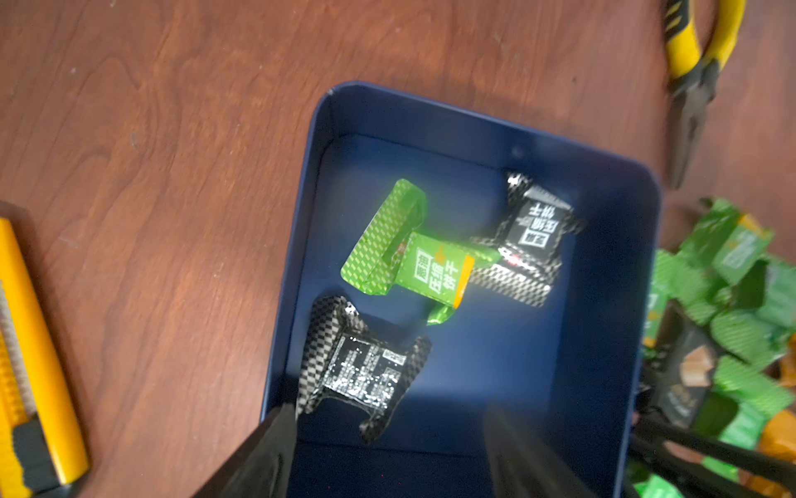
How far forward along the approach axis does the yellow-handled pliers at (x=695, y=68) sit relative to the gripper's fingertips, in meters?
About 0.181 meters.
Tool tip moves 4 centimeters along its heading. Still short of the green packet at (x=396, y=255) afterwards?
Yes.
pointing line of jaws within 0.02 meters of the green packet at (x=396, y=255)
Yes.
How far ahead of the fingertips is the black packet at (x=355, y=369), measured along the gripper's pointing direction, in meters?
About 0.053 meters.
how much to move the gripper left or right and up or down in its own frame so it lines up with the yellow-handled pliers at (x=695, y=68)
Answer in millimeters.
Right 225 millimeters, then up 110 millimeters.
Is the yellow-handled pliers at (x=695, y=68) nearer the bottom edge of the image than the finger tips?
No.
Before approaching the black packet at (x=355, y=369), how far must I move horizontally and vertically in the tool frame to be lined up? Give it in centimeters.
Left 2.2 centimeters, then down 4.0 centimeters.
